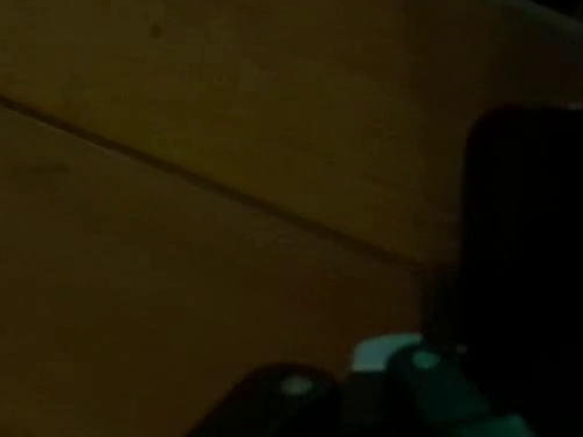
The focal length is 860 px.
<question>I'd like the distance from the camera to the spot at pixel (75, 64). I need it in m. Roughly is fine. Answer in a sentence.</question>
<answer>The spot at pixel (75, 64) sits 0.25 m from the camera.</answer>
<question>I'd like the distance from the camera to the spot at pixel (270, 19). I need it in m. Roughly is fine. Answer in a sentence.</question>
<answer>The spot at pixel (270, 19) sits 0.25 m from the camera.</answer>
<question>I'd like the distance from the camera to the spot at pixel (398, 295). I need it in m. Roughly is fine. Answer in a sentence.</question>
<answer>The spot at pixel (398, 295) sits 0.24 m from the camera.</answer>
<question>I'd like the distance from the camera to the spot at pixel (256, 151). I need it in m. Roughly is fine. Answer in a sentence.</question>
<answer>The spot at pixel (256, 151) sits 0.24 m from the camera.</answer>
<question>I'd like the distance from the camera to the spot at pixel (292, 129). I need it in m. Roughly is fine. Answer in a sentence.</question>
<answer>The spot at pixel (292, 129) sits 0.24 m from the camera.</answer>
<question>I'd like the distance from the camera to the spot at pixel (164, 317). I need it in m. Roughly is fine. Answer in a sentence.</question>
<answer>The spot at pixel (164, 317) sits 0.24 m from the camera.</answer>
